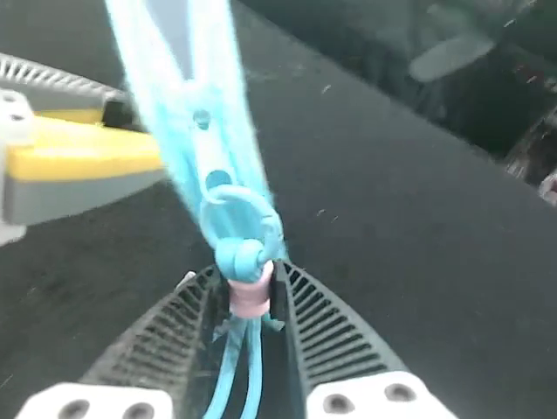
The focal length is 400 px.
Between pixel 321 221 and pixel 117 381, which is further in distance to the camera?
pixel 321 221

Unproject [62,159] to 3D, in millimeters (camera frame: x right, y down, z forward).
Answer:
(-61, -14, 111)

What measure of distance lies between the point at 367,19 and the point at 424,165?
425 millimetres

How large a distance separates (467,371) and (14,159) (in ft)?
0.939

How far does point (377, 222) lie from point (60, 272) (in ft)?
0.787

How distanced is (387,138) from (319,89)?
9.3cm

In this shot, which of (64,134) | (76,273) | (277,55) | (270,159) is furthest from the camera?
(277,55)

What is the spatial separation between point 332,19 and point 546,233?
503 millimetres

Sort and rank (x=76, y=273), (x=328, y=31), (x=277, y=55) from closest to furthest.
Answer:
(x=76, y=273), (x=277, y=55), (x=328, y=31)

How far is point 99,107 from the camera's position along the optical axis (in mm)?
175

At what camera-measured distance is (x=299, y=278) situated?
0.388 ft

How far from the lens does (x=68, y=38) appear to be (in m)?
0.402

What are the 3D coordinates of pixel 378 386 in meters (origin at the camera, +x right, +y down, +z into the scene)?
(0.019, 0.034, 0.076)

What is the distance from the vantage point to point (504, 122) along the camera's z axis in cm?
133.2

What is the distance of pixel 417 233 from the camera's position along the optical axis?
13.19 inches

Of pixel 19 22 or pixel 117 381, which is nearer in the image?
pixel 117 381

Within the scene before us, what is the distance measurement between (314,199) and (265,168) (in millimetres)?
52

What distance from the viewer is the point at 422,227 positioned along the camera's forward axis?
1.116 feet

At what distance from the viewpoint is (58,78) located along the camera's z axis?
6.32 inches

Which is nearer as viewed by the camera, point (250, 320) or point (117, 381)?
point (117, 381)

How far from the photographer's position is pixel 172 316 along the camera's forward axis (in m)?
0.100

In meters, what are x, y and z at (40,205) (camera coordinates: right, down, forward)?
(-0.068, -0.001, 0.113)

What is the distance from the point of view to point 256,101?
0.400 meters
